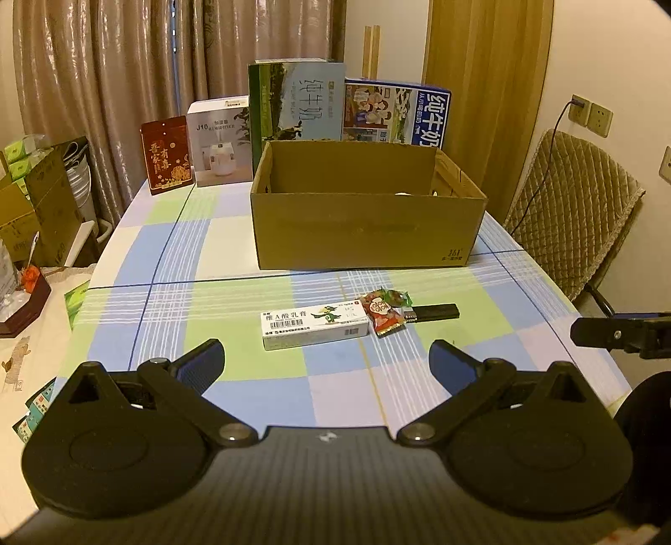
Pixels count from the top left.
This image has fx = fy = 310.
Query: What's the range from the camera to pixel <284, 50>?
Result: 1.245 metres
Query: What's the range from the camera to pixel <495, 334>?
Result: 0.384 metres
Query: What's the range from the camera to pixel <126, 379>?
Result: 0.079 metres
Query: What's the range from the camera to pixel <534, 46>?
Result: 0.671 metres
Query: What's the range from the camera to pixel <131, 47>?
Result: 0.996 metres
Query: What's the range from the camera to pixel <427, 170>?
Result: 0.592 metres
